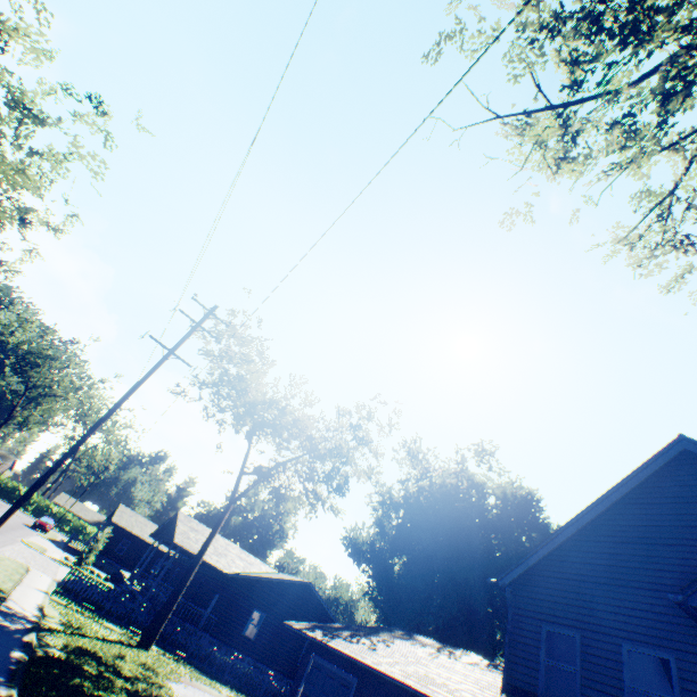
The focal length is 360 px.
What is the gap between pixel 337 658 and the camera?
593 inches

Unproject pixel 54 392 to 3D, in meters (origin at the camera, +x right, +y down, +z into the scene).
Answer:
(-47.09, 7.02, 59.18)

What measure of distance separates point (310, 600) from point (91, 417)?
243 ft

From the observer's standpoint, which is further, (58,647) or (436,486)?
(436,486)

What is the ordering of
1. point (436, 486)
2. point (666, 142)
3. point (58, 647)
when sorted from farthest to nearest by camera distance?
1. point (436, 486)
2. point (58, 647)
3. point (666, 142)

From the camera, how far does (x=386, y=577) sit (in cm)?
3757

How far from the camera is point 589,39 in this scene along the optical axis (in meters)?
8.82

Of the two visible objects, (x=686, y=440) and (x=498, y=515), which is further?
(x=498, y=515)

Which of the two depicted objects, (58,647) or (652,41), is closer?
(652,41)

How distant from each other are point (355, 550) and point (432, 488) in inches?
460

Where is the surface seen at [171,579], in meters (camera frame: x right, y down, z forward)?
(-18.64, 24.34, 39.12)

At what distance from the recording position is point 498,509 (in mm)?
40619

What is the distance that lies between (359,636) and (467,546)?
27.1 m

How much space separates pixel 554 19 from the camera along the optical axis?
24.8ft

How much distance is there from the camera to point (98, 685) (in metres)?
10.4

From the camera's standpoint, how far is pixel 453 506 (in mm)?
41779

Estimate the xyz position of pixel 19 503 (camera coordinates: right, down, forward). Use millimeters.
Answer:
(-9753, 4621, 11046)

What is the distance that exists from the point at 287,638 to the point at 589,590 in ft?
82.4

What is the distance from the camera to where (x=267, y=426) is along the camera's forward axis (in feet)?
91.3

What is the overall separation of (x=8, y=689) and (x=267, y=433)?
21.0m

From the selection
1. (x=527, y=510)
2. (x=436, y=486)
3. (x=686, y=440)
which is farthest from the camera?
(x=436, y=486)

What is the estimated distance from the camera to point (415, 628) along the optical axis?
124 ft

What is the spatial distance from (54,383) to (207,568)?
43032mm
